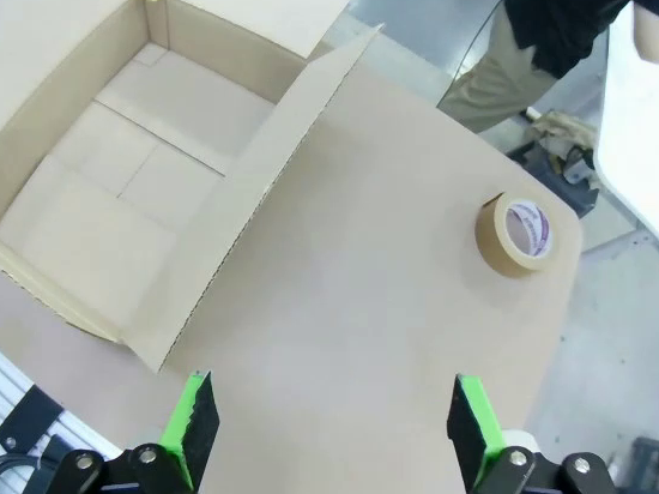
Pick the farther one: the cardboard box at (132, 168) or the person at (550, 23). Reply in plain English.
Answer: Ranking the cardboard box at (132, 168) and the person at (550, 23) by depth, the farther comes out as the person.
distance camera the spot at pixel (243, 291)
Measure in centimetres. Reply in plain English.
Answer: The spot at pixel (243, 291) sits 48cm from the camera.
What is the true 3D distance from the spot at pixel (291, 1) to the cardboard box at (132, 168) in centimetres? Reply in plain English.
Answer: The actual distance between the spot at pixel (291, 1) and the cardboard box at (132, 168) is close to 28cm.
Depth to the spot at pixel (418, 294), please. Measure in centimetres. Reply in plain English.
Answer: The spot at pixel (418, 294) is at a depth of 52cm.
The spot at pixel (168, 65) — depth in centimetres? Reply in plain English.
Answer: The distance from the camera to the spot at pixel (168, 65) is 54cm.
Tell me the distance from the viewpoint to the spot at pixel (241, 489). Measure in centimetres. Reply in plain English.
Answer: In this image, the depth of the spot at pixel (241, 489) is roughly 41cm.
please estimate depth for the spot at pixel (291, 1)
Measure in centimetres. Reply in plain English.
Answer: The spot at pixel (291, 1) sits 46cm from the camera.
